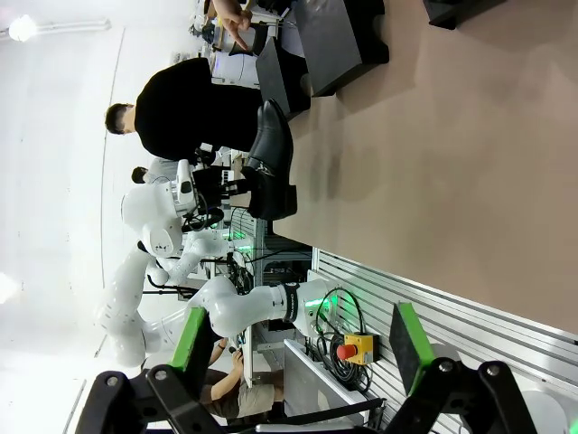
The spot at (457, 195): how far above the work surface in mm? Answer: It's 0 mm up.
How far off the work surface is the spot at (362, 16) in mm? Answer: Its height is 49 mm.
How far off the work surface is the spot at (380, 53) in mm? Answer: Its height is 15 mm.
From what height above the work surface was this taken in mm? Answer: The camera is at 352 mm.
